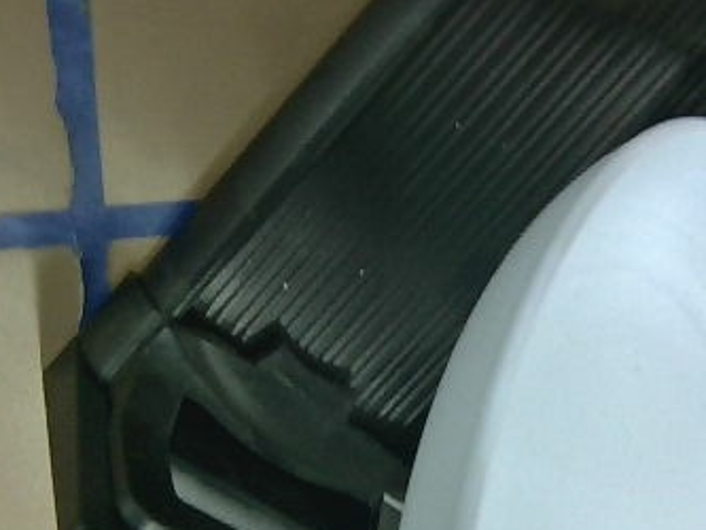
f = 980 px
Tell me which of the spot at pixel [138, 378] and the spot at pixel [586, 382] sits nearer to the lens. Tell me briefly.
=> I'd say the spot at pixel [586, 382].
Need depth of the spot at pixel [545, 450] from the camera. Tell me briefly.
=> The depth is 0.181 m.
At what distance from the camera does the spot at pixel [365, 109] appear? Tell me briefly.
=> I'd say 0.257 m.
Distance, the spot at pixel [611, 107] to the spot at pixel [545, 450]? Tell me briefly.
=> I get 0.131 m.
